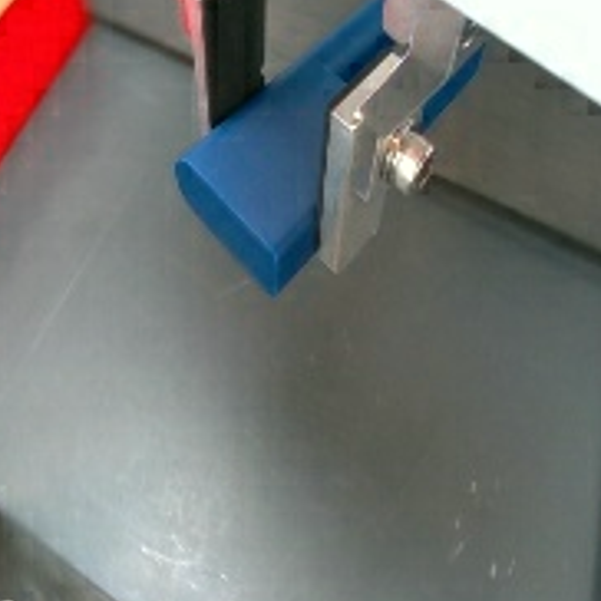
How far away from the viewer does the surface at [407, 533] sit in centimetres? 21.0 cm.
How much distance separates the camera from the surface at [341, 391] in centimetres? 23.2 cm.
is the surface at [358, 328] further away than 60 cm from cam No.
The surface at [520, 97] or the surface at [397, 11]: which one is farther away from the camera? The surface at [520, 97].
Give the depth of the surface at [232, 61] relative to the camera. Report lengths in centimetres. 13.6 cm.
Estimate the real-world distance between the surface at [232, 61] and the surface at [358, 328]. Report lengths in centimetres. 13.2 cm.
